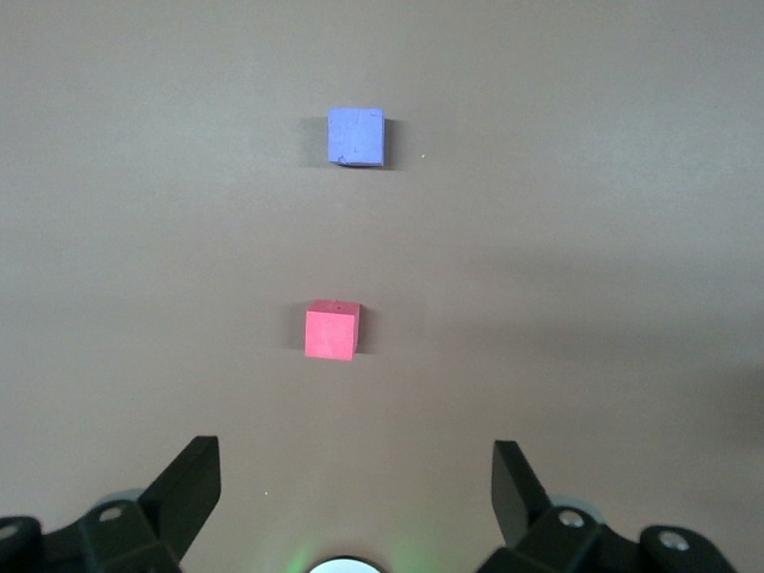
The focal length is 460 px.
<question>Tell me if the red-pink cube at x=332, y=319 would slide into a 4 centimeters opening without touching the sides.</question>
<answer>No</answer>
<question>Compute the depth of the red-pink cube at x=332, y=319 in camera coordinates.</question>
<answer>56.8 centimeters</answer>
